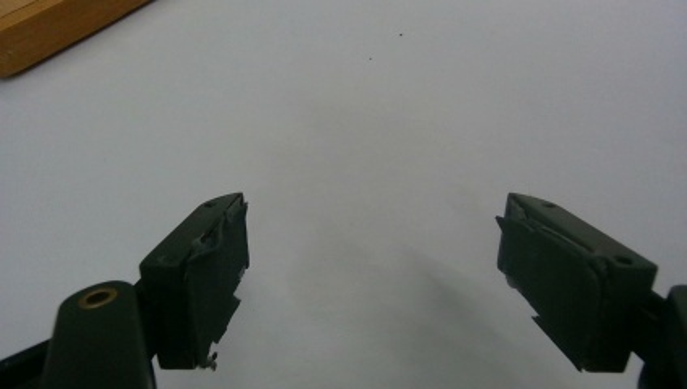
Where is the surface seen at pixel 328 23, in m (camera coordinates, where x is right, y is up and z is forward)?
(-0.008, 0.096, 0.198)

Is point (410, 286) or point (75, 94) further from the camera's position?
point (75, 94)

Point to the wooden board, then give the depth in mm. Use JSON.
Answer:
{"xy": [49, 28], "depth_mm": 167}

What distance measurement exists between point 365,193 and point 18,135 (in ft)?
0.50

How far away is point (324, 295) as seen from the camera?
124mm

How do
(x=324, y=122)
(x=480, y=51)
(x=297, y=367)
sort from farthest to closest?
(x=480, y=51) → (x=324, y=122) → (x=297, y=367)

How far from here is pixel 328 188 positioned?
0.14m

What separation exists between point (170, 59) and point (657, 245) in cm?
23.7

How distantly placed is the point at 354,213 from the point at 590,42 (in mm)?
181

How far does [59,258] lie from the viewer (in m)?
0.13

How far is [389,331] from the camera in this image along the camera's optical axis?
0.392 ft

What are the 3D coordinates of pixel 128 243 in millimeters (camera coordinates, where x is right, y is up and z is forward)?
(-79, -18, 129)

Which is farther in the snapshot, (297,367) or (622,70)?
(622,70)

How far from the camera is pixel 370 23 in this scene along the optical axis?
20.0cm

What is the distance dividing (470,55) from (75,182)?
0.20 meters

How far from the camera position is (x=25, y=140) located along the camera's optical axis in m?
0.15

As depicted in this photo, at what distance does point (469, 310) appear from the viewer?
0.410 feet

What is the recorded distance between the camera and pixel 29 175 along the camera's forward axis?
0.464 ft
